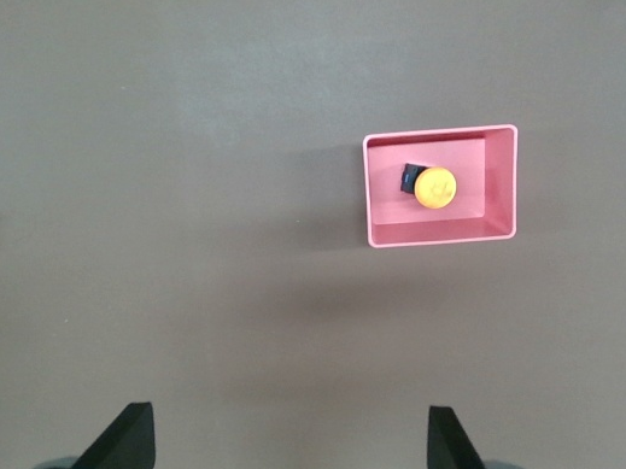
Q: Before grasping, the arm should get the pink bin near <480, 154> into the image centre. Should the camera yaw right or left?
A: Right
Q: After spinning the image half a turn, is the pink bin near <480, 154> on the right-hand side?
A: No
